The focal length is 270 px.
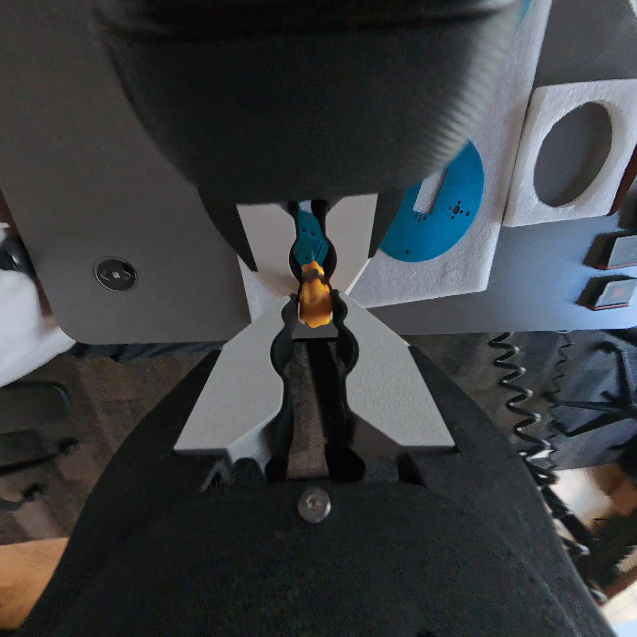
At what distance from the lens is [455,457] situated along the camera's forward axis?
0.062 m

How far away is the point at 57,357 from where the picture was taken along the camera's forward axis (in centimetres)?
100.2

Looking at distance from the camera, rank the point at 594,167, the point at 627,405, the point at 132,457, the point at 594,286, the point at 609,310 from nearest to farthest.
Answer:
the point at 132,457 → the point at 594,167 → the point at 594,286 → the point at 609,310 → the point at 627,405

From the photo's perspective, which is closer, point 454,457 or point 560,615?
point 560,615

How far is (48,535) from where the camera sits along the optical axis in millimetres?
1458

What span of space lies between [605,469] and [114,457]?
337.0 cm

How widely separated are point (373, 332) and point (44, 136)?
0.281 metres

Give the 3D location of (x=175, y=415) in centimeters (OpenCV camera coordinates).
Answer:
(-3.8, 2.6, 7.1)

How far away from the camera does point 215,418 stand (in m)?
0.071

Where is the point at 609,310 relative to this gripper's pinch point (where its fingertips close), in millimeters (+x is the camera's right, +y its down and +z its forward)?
(413, 2, 225)

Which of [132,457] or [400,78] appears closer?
[400,78]

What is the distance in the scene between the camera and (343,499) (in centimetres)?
5.1

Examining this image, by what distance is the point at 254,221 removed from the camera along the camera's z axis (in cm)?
12.7

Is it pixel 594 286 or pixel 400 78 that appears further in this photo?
pixel 594 286

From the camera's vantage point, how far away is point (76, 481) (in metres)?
1.307

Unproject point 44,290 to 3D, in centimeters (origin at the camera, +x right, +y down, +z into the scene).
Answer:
(-25.2, -2.5, 24.6)

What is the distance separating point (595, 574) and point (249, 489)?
1827 millimetres

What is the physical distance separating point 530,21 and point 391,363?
0.315 m

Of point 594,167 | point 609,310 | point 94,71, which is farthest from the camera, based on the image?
point 609,310

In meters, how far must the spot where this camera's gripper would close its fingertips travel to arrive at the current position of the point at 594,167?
0.346

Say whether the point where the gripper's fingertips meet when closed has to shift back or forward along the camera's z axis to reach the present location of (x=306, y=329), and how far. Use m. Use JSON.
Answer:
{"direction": "forward", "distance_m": 0.159}

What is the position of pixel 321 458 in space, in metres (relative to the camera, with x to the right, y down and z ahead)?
(0.020, 0.799, 1.528)

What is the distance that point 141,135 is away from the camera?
207mm

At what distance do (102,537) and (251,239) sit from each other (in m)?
0.116

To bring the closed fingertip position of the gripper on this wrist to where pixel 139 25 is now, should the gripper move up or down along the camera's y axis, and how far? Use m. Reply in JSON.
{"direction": "up", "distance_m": 0.016}

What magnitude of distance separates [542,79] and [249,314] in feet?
1.130

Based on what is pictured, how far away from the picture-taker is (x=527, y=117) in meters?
0.245
